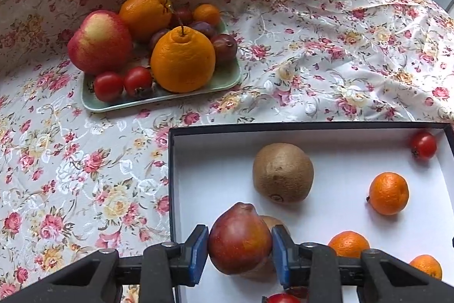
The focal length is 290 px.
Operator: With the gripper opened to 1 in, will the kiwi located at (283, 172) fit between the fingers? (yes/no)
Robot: no
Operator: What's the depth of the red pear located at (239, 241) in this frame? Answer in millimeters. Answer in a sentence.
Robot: From the viewpoint of this photo, the red pear located at (239, 241) is 133 mm away.
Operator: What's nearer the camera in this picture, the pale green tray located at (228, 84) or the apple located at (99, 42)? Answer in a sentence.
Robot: Looking at the pale green tray located at (228, 84) and the apple located at (99, 42), the camera sits closer to the apple.
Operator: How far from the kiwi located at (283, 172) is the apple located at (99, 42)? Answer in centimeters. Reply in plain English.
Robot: Straight-line distance, the apple located at (99, 42) to the kiwi located at (283, 172): 22.2 cm.
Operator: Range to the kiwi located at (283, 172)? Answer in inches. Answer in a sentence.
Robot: The kiwi located at (283, 172) is at a depth of 8.9 in.
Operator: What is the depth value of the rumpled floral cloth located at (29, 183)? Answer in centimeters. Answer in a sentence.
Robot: The rumpled floral cloth located at (29, 183) is at a depth of 24.0 cm.
